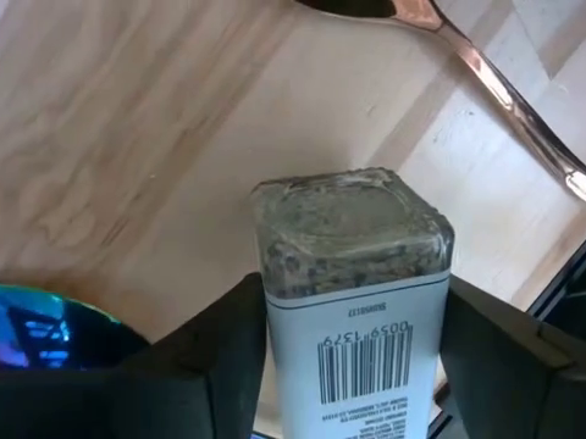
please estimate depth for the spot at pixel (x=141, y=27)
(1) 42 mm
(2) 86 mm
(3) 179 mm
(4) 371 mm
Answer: 2
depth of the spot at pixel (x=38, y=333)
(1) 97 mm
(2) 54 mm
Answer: 1
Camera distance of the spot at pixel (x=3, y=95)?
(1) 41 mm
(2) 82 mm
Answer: 2
